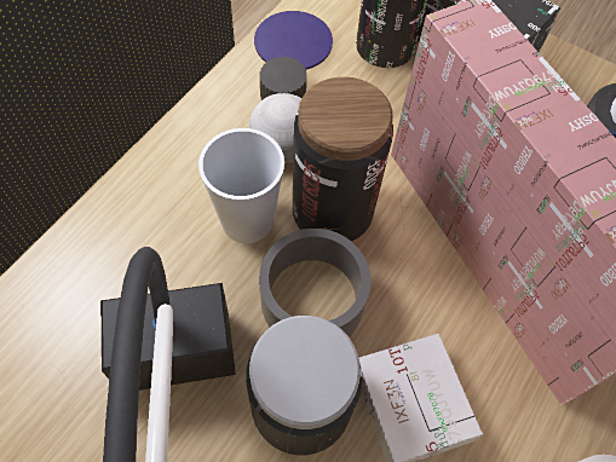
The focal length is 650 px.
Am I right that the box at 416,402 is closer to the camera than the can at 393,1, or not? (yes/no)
yes
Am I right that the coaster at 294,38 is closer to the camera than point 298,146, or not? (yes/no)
no
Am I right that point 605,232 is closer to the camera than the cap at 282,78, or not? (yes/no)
yes
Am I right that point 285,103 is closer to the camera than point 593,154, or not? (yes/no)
no
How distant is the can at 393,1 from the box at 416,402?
about 36.8 centimetres
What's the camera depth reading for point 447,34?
about 47.5 centimetres
